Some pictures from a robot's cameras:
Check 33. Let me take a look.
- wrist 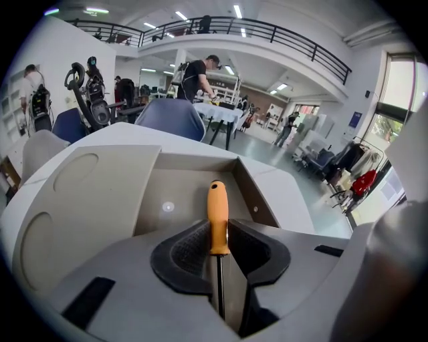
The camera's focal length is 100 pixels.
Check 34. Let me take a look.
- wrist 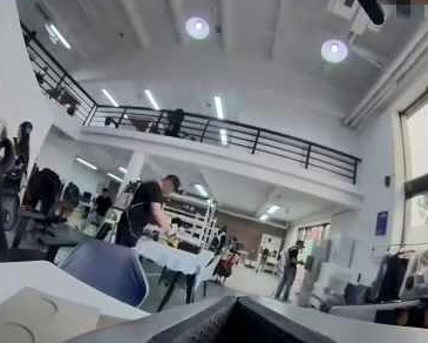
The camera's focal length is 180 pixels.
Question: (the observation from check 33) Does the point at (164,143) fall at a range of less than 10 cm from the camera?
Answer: no

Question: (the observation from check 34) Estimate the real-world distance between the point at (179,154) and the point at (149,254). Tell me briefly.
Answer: Roughly 280.5 cm in a straight line.

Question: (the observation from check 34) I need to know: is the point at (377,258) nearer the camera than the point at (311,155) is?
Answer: yes

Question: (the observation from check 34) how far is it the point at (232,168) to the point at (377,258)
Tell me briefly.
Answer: roughly 327.5 cm

